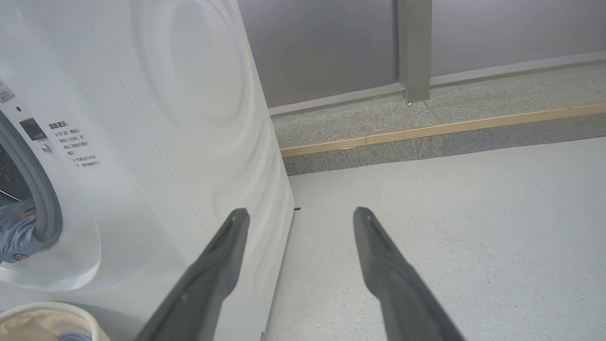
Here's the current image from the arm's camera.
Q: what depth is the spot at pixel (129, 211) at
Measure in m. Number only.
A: 0.279
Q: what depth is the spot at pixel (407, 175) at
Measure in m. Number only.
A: 0.850
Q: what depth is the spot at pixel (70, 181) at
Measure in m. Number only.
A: 0.291
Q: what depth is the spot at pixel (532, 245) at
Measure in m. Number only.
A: 0.543
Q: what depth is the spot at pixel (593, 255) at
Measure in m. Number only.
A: 0.489
